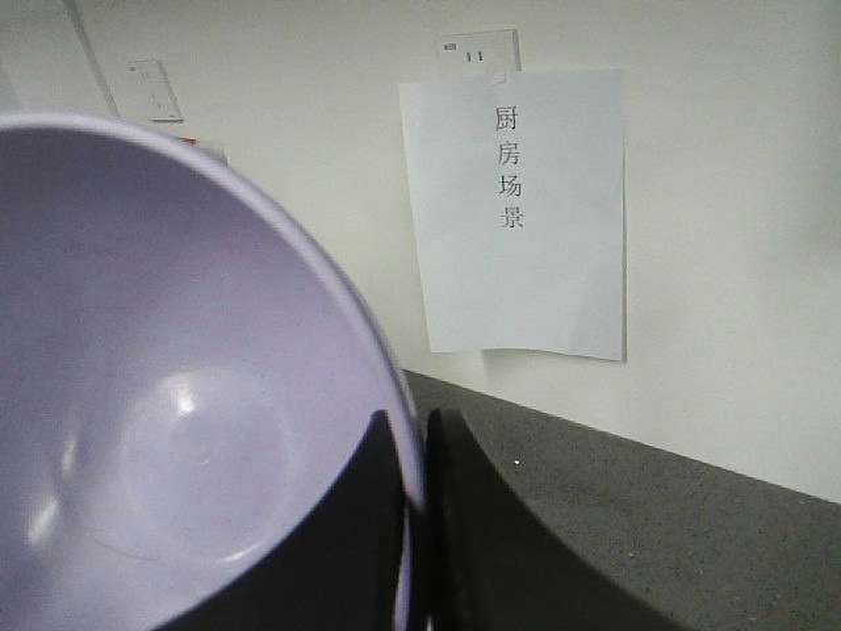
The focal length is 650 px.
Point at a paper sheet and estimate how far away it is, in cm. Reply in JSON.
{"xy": [515, 154], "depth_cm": 63.0}
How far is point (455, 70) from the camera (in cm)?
63.1
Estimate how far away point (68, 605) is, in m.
0.166
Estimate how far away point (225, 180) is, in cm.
11.2
